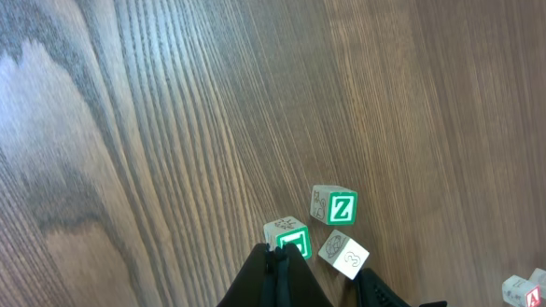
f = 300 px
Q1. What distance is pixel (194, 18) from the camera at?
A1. Close to 0.237 meters.

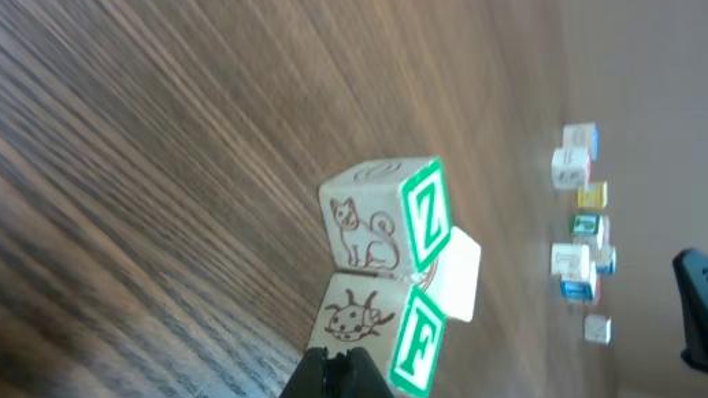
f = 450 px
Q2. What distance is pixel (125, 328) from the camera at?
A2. Close to 0.091 meters.

